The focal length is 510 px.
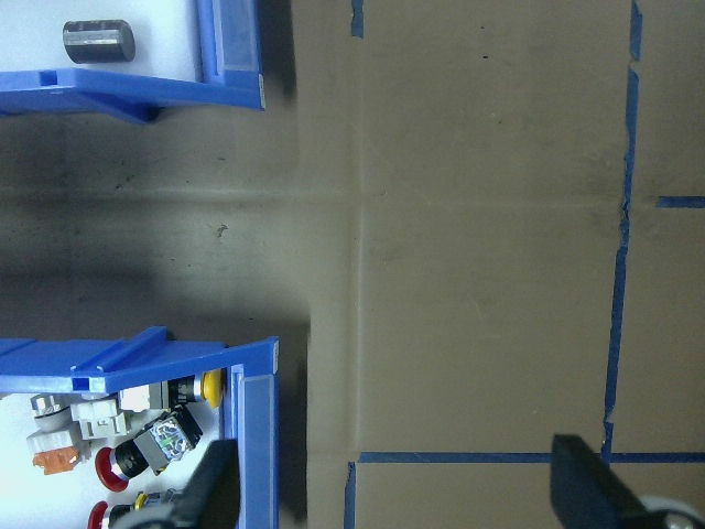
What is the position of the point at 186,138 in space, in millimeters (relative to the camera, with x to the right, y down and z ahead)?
(-146, -107, 436)

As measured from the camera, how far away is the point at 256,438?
39.7 cm

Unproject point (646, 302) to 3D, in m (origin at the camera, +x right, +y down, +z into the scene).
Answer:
(0.261, 0.035, 0.460)

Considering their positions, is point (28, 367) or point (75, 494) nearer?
point (28, 367)

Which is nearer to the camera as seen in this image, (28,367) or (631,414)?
(28,367)

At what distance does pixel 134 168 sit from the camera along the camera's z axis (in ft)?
1.437

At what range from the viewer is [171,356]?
396 millimetres

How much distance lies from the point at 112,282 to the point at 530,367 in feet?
1.253

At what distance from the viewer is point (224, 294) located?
45.2 centimetres

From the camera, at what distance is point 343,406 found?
18.34 inches

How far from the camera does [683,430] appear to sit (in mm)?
475

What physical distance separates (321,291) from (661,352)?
0.316 m

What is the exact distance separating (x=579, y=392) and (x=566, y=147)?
8.78 inches

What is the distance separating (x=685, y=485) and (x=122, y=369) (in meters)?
0.509

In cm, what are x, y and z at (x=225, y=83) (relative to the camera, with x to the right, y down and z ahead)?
(-9.6, -13.2, 37.2)

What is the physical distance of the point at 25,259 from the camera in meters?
0.445

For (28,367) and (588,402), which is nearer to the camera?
(28,367)

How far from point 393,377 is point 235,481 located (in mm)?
332

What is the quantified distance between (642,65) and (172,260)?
441 mm

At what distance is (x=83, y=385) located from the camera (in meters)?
0.323

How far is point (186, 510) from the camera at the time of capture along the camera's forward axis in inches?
4.34
